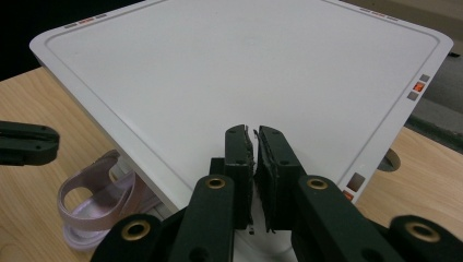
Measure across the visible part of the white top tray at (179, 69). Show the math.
Real size ≈ 19.8 cm
Edges: (85, 109), (422, 93)
Size in the image = √((422 − 85)² + (109 − 93)²) = 337 px
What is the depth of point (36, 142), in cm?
17.3
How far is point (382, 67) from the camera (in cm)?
16.7
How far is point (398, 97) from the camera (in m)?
0.144
